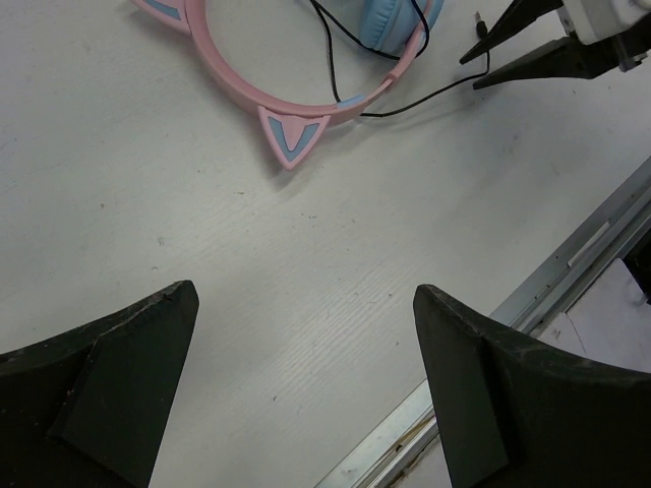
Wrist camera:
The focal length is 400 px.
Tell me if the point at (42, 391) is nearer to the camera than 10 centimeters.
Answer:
Yes
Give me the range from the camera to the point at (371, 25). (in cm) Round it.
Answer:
The point at (371, 25) sits about 31 centimeters away.
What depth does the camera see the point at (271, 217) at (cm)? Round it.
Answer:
Depth: 30 centimeters.
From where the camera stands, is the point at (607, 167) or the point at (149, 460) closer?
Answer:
The point at (149, 460).
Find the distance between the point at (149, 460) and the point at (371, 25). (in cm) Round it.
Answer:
They're about 32 centimeters apart.
